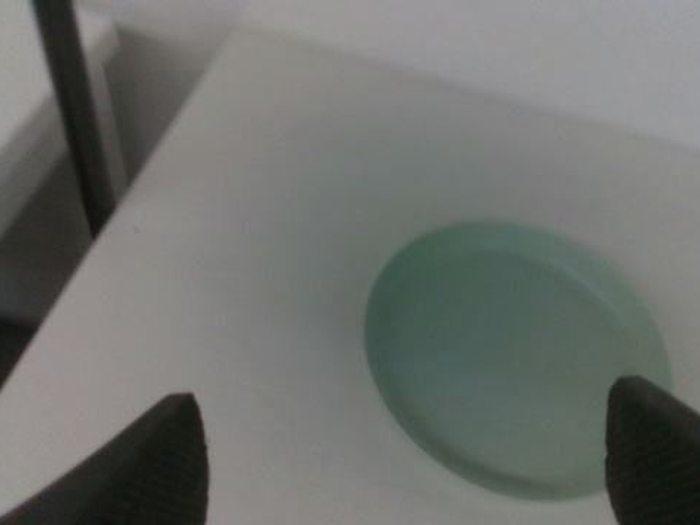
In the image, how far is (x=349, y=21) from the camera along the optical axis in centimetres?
52.8

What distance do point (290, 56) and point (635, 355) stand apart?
0.348 meters

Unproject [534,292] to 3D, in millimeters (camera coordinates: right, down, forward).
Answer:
(119, 19, 419)

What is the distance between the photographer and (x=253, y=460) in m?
0.342

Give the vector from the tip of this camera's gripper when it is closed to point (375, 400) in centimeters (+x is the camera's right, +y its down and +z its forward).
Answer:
(0.2, 4.8, 25.1)

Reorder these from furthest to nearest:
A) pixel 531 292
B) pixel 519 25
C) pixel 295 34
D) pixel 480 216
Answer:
1. pixel 295 34
2. pixel 519 25
3. pixel 480 216
4. pixel 531 292

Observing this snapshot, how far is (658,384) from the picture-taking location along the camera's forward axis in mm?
380

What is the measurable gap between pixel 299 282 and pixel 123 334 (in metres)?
0.104

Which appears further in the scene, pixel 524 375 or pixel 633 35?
pixel 633 35

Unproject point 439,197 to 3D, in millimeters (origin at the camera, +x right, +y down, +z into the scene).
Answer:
(64, -46, 465)

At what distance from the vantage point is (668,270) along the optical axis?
44.9 centimetres

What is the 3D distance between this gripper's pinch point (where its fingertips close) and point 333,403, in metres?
0.252

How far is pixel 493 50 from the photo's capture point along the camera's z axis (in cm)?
51.2

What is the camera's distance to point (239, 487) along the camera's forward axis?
1.092ft

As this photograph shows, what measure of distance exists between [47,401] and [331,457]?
0.147m

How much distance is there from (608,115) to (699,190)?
92 mm

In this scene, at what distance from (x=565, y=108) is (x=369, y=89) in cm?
16.1

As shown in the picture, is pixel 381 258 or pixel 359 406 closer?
pixel 359 406

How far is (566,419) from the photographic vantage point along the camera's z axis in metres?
0.369

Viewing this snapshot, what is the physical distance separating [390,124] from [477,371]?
8.43 inches

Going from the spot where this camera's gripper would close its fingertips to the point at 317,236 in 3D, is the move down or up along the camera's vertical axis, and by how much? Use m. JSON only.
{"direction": "up", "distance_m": 0.046}

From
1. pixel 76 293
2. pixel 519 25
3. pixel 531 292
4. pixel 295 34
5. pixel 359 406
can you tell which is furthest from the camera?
pixel 295 34

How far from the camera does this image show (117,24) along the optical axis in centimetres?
59.2

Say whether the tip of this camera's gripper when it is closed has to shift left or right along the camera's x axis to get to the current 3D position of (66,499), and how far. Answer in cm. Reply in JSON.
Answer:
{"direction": "left", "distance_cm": 4.7}

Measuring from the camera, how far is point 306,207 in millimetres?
446

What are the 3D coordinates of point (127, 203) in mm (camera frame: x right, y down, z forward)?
(-140, -37, 431)

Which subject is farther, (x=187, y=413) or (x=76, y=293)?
(x=76, y=293)
